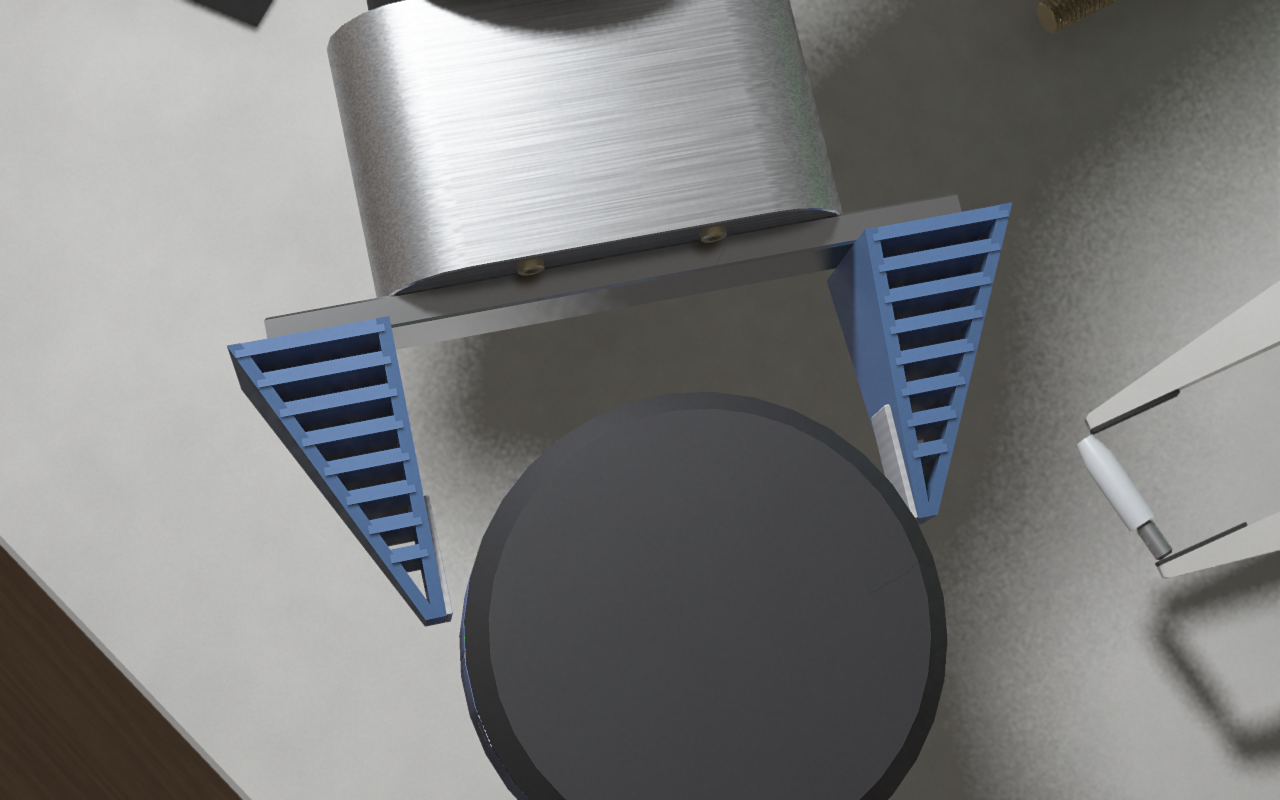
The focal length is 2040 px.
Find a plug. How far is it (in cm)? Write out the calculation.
Pixel: (1122, 494)
Edge pixels: (1084, 440), (1165, 555)
Size in pixels = sqrt((1165 - 1084)^2 + (555 - 440)^2) = 141 px
Actual size: about 3.9 cm
Depth = focal length * actual size / size in pixels = 2040 * 3.9 / 141 = 56.4 cm
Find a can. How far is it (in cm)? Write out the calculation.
Pixel: (703, 613)
Edge pixels: (464, 596), (943, 596)
Size in pixels = 943 - 464 = 479 px
Actual size: about 8.4 cm
Depth = focal length * actual size / size in pixels = 2040 * 8.4 / 479 = 35.8 cm
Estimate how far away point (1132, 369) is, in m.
0.680
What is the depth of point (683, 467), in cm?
35.7
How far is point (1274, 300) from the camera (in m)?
0.567
